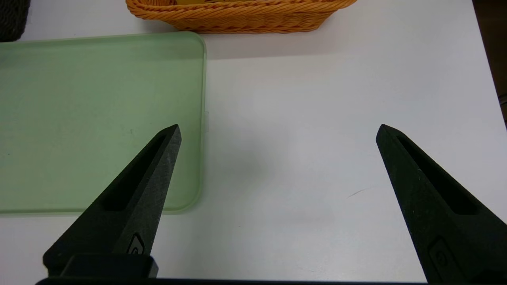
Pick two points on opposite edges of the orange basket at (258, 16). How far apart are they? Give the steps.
Actual size: about 24.8 cm
Edges: (137, 16), (328, 16)
Size in the image = 328 - 137 = 191 px
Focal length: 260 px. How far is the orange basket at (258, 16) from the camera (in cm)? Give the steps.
Depth = focal length * actual size / size in the image = 260 * 24.8 / 191 = 33.8 cm
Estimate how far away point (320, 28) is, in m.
0.396
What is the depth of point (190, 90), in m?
0.378
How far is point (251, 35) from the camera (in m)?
0.399
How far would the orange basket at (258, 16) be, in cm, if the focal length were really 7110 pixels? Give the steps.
Depth = focal length * actual size / size in the image = 7110 * 24.8 / 191 = 923.2 cm
